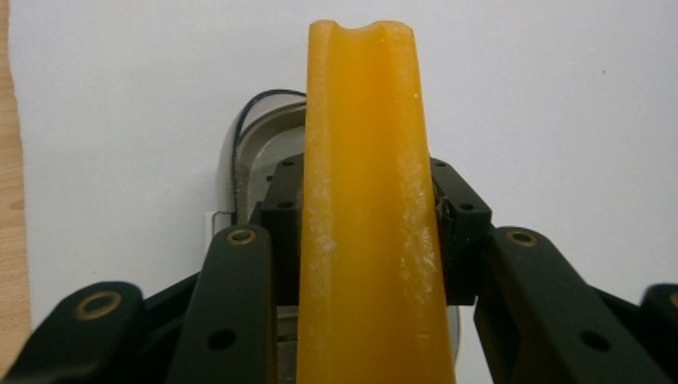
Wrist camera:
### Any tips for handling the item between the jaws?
Grip it gently and keep it steady.

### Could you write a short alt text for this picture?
A black gripper holds a grooved, yellow-orange bar over a white surface.

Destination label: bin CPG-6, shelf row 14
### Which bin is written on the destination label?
Bin CPG-6

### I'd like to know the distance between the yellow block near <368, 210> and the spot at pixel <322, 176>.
0.5 in.

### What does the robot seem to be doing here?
The gripper seems to be holding a long yellow-orange piece above a metal object on a white surface.

